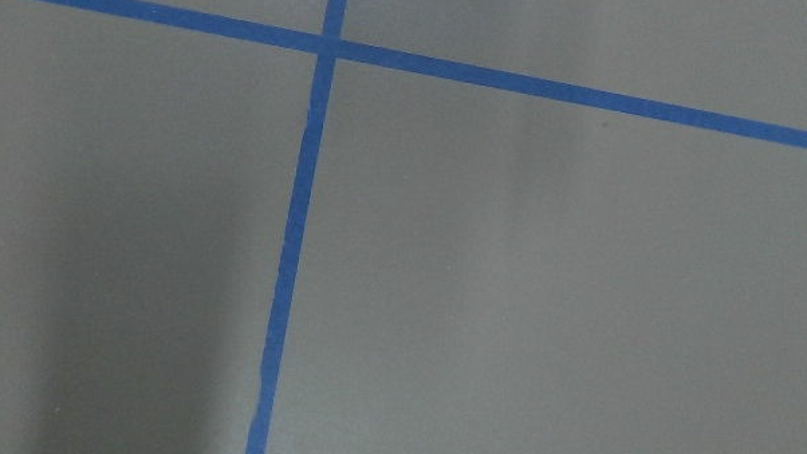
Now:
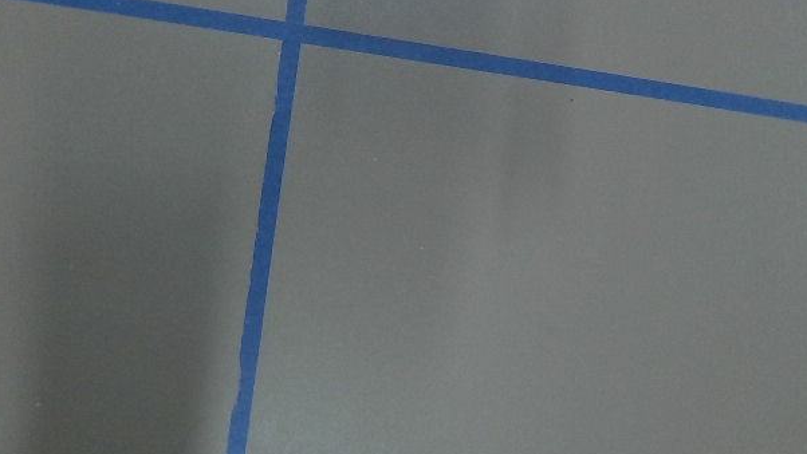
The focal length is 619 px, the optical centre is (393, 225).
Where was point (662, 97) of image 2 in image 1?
[694, 125]
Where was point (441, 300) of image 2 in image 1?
[464, 320]
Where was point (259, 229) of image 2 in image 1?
[285, 242]
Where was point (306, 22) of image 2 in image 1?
[342, 36]
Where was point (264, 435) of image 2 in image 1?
[282, 449]
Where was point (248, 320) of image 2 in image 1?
[271, 333]
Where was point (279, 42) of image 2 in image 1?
[314, 55]
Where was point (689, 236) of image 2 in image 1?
[715, 265]
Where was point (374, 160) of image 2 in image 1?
[403, 177]
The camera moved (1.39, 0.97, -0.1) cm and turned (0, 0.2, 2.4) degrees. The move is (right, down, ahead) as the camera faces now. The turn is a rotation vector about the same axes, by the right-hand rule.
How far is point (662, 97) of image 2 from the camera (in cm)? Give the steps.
In image 1: (694, 125)
Lens distortion: small
With the camera's turn undone = (694, 125) rotated by (0, -0.2, -2.4) degrees = (687, 113)
Shift in x = 687 - 662 = 25 px
Pixels from centre = 687 - 393 = 294 px
Depth = (focal length * move right - pixels from centre * move ahead) / shift = (619 * 1.39 - 294 * (-0.1)) / 25 = (860.41 - (-29.4)) / 25 = 889.81 / 25 = 35.6 cm
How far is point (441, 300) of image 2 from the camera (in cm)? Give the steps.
In image 1: (464, 320)
Lens distortion: small
With the camera's turn undone = (464, 320) rotated by (0, -0.2, -2.4) degrees = (466, 317)
Shift in x = 466 - 441 = 25 px
Pixels from centre = 466 - 393 = 73 px
Depth = (focal length * move right - pixels from centre * move ahead) / shift = (619 * 1.39 - 73 * (-0.1)) / 25 = (860.41 - (-7.3)) / 25 = 867.71 / 25 = 34.7 cm
